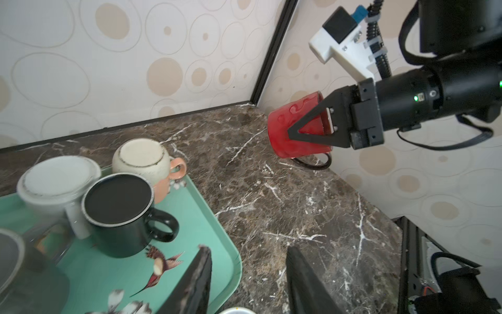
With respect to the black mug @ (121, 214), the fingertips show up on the right side of the frame.
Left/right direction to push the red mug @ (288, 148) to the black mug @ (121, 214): left.
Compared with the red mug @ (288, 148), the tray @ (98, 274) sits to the left in the photo.
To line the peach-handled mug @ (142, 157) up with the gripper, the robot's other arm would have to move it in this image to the right.
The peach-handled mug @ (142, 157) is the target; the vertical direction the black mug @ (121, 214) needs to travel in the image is up.
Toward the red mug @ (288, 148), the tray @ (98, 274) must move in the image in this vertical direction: up.
